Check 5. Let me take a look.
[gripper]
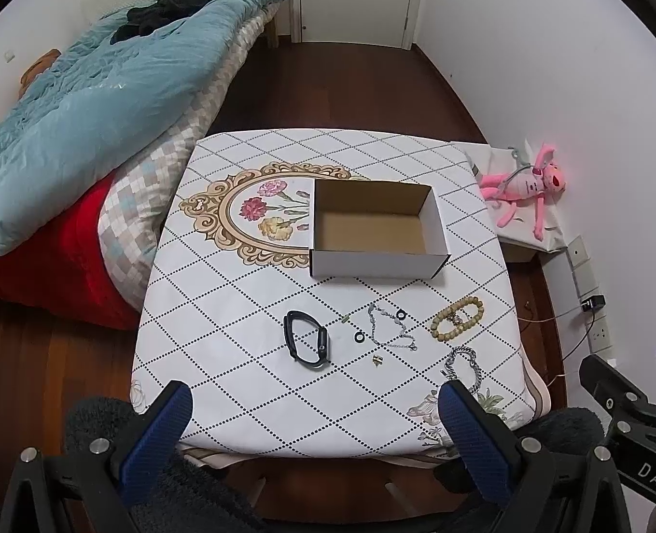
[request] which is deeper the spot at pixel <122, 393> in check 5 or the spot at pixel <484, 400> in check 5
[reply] The spot at pixel <122, 393> in check 5
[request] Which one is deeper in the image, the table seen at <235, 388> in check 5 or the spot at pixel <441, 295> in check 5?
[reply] The spot at pixel <441, 295> in check 5
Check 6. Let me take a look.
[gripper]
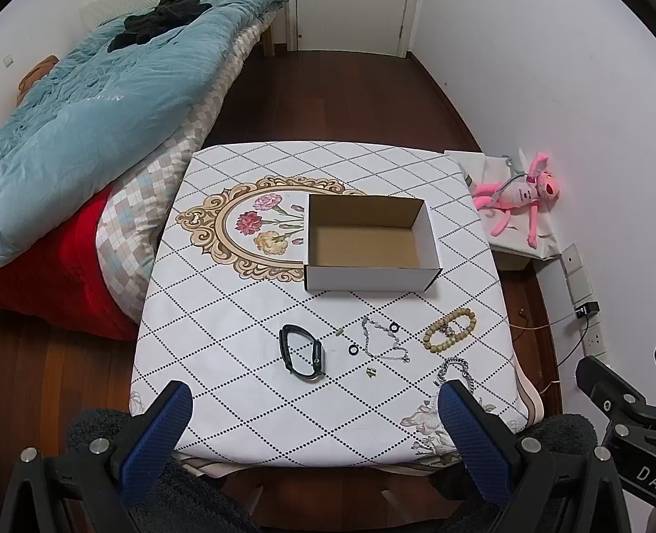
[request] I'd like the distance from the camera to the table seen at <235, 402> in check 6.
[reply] 335 mm
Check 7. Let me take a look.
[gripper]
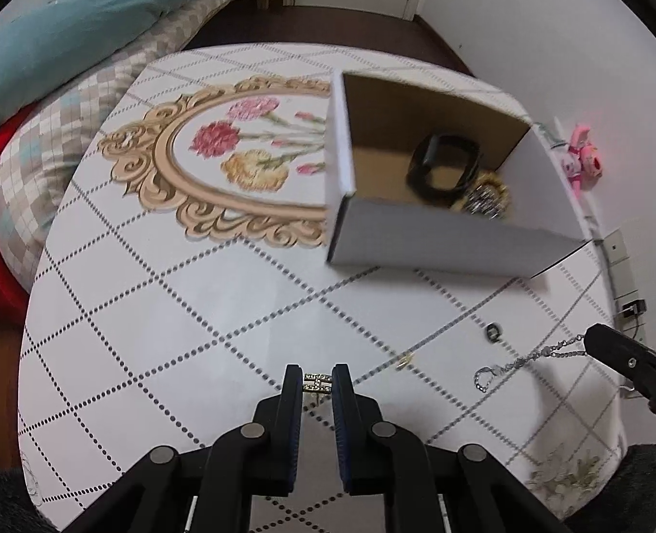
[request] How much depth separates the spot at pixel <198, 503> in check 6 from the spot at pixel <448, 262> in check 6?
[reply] 221 mm
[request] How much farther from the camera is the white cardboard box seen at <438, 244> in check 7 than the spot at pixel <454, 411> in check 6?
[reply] 72 mm
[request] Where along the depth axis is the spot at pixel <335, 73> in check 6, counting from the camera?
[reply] 1661 mm
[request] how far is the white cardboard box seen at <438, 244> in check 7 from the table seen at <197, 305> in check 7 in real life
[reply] 149 mm
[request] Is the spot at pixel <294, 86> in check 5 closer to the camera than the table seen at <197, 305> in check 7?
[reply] No
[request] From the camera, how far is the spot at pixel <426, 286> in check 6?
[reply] 411 mm
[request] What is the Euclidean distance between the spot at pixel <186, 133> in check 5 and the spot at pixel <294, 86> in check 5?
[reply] 1133 mm
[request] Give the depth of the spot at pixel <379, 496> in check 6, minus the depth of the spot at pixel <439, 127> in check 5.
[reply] -724 mm
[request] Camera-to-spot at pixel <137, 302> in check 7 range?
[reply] 164 mm
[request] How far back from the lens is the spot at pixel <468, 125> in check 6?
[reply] 1301 mm
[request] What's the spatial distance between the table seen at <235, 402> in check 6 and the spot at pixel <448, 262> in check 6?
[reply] 381 mm
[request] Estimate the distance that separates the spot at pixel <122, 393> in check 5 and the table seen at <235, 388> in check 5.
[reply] 647 mm
